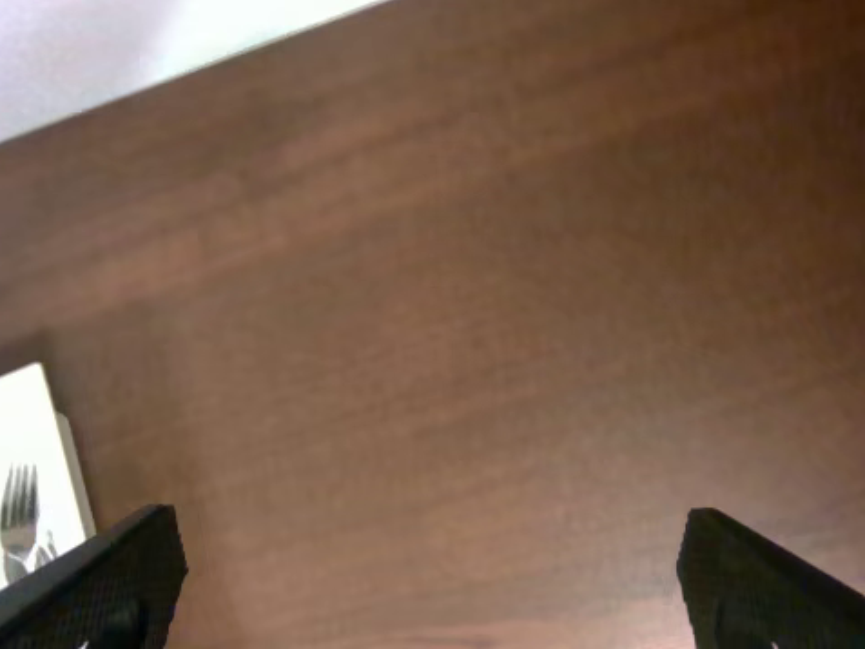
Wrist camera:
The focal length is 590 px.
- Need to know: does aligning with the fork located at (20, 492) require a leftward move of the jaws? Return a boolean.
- True
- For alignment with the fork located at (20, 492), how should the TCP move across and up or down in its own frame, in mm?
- Left: 249 millimeters; down: 173 millimeters.
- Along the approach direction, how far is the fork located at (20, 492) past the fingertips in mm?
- Approximately 207 millimeters.
